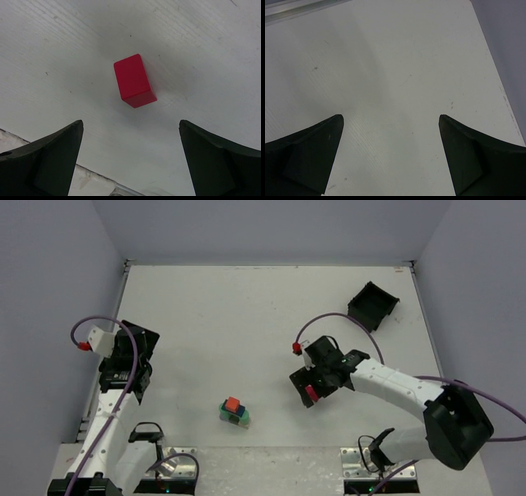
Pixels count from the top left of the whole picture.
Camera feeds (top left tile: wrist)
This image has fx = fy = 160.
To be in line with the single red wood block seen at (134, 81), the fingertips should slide 0.1 inches right.
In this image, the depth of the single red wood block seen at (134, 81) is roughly 5.9 inches.
